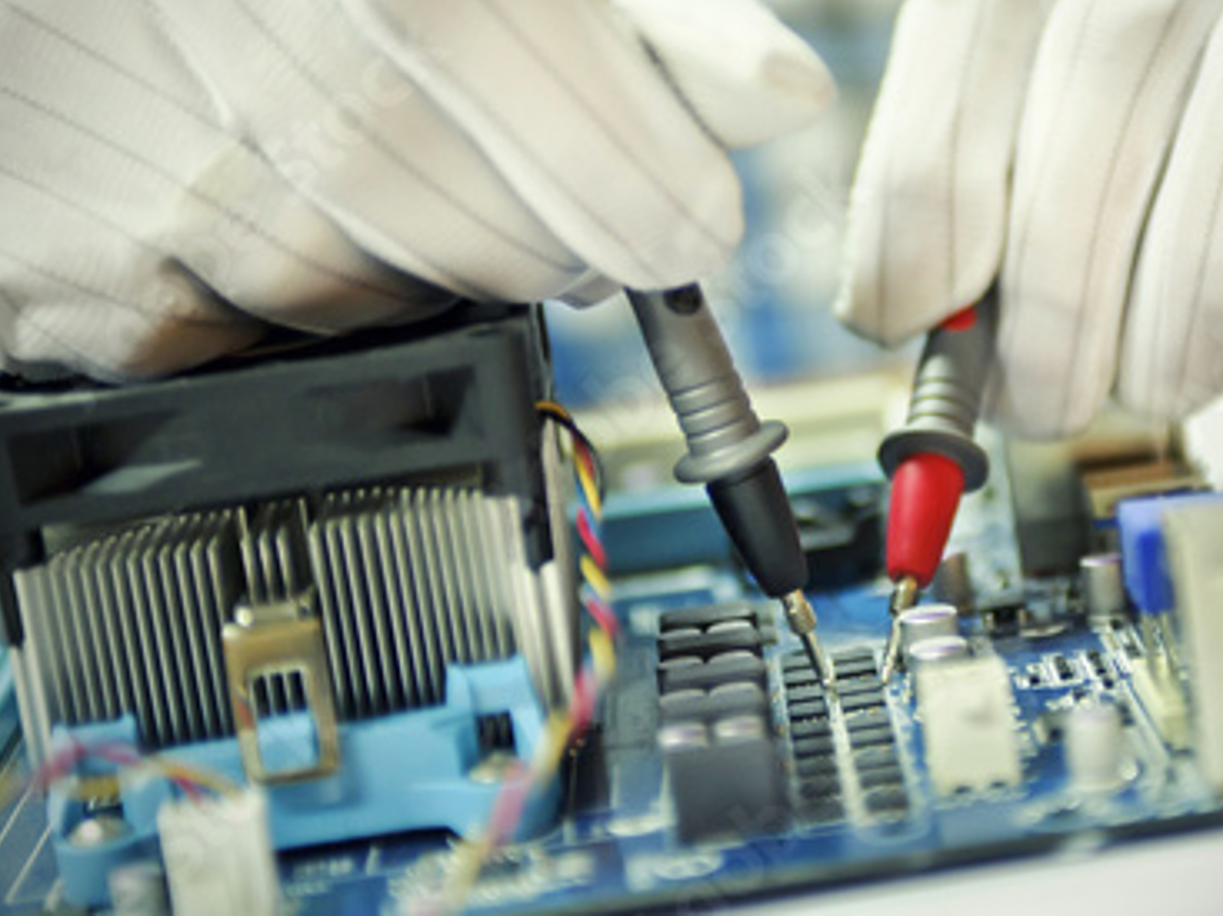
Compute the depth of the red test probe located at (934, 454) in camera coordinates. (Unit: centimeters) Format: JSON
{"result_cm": 37.6}

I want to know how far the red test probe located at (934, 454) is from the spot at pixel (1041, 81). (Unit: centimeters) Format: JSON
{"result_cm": 5.5}

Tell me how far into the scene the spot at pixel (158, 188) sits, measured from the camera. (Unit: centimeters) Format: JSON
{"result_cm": 33.4}

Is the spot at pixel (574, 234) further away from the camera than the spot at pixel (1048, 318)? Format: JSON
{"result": false}

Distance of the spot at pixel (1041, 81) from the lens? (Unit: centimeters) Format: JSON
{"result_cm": 38.5}

